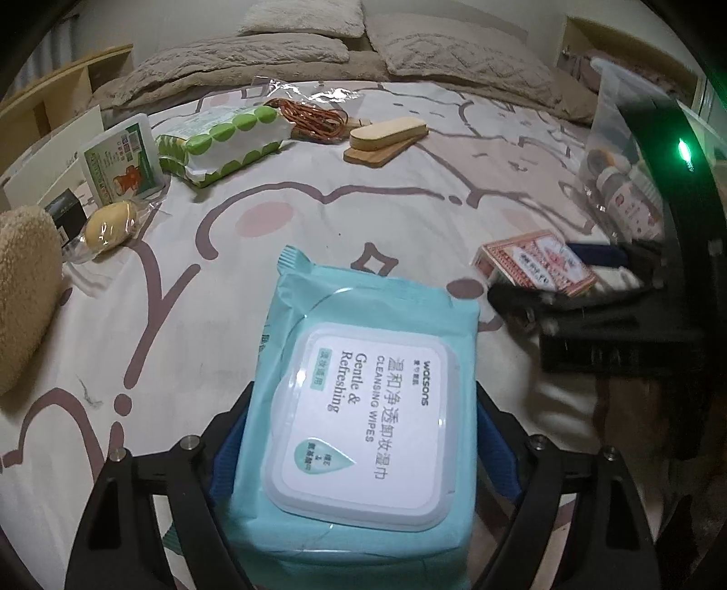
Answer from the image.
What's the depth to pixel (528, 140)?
37.7 centimetres
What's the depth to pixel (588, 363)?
7.7 centimetres
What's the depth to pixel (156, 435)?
9.7 centimetres
